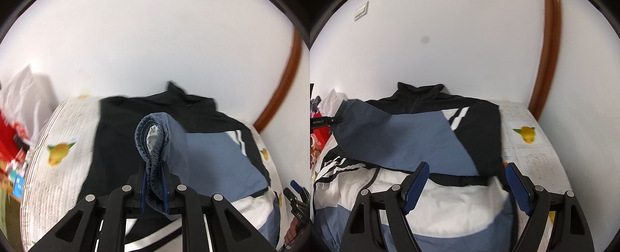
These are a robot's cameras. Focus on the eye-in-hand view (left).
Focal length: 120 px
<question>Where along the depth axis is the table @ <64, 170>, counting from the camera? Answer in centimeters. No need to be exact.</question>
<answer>18 cm</answer>
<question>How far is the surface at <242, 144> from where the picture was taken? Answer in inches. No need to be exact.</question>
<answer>13 in</answer>
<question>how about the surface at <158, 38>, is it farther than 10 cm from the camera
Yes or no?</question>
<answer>yes</answer>
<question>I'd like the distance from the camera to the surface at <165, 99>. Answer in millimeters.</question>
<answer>339 mm</answer>
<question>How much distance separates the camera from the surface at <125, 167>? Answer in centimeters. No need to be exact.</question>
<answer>21 cm</answer>
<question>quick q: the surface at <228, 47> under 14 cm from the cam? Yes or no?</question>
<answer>no</answer>
